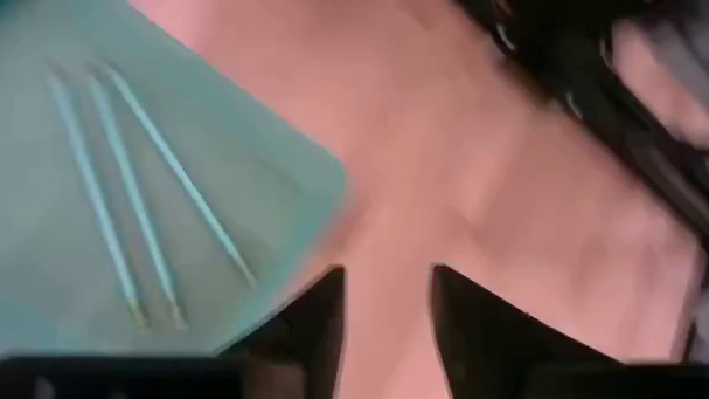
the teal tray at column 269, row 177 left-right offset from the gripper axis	Left: 7.5cm
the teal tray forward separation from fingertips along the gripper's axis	18.2cm
